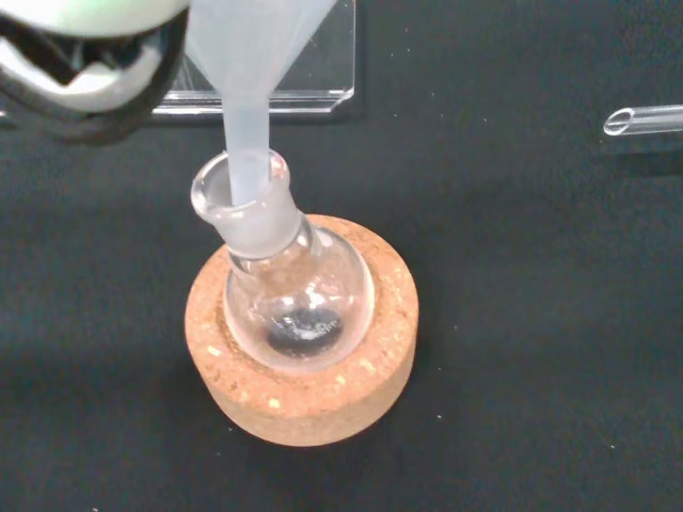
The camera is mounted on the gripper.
depth to the flask seen at x=294, y=289 (inches) = 8.1
depth to the point at x=187, y=120 (inches) = 12.8
depth to the point at x=83, y=293 (inches) = 10.5
depth to the point at x=506, y=249 (inches) = 10.7
depth to the point at x=534, y=443 (inches) = 8.9
